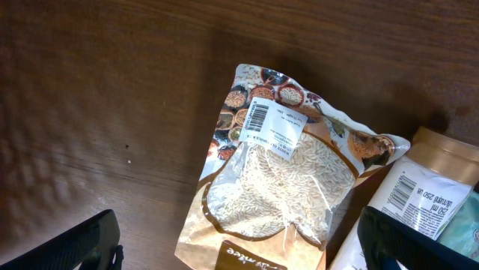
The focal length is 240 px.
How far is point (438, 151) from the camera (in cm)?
16.9
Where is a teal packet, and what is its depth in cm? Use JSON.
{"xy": [459, 235], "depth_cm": 20.4}
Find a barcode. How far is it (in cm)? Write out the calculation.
Pixel: (405, 187)
Opposite edges: (394, 205), (409, 178)
Span in the image = √((409 - 394)² + (205 - 178)²) = 31 px
Physical span ≈ 2.4 cm
Depth = focal length · physical span / span in the image = 240 · 2.4 / 31 = 18.6 cm
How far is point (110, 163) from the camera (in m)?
0.252
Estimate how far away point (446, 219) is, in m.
0.171
